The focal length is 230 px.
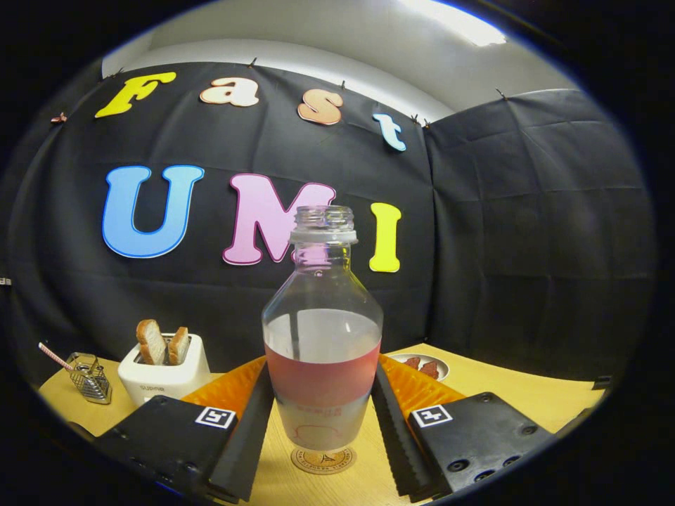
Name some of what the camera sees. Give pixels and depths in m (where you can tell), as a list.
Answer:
- white toaster (166, 377): 0.181 m
- striped straw (54, 356)
- small wire basket (91, 380)
- small plate (429, 365): 0.515 m
- wooden counter (524, 393)

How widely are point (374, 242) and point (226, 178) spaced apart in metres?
0.579

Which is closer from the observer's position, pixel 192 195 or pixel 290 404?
pixel 290 404

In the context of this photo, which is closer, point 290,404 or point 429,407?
point 429,407

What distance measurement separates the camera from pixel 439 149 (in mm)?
1159

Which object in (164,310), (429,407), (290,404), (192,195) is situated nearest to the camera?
(429,407)

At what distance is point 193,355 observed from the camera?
0.268 m

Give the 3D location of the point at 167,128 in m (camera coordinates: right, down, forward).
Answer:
(-0.544, -0.481, 0.484)

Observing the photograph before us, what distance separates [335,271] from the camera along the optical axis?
106mm

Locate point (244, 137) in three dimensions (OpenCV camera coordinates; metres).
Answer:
(-0.303, -0.446, 0.630)

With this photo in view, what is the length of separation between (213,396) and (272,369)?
3.7cm

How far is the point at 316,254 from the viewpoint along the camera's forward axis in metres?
0.104

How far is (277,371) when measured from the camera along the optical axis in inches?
3.90

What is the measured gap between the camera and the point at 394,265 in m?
0.916

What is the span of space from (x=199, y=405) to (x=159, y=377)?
0.220 metres

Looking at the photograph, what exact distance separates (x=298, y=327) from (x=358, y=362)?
0.035 meters

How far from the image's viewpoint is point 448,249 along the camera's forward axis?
1071 mm

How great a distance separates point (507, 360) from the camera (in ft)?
2.370
